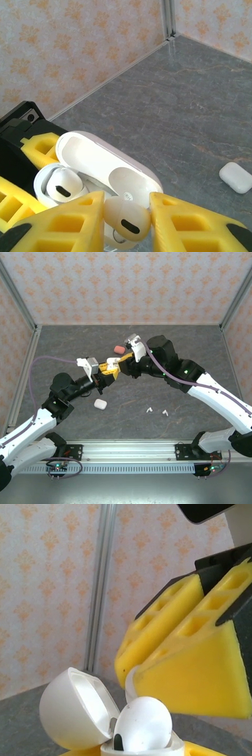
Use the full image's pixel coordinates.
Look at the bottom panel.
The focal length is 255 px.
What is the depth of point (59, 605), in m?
0.77
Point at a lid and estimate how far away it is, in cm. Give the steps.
Pixel: (74, 707)
Opposite edges: (55, 678), (99, 745)
Apparent size = √((99 - 55)² + (745 - 678)²) = 80 px
Real size ≈ 2.1 cm
Distance from the camera = focal length × real size / apparent size = 255 × 2.1 / 80 = 6.7 cm
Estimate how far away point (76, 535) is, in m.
0.73
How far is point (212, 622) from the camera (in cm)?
8.2
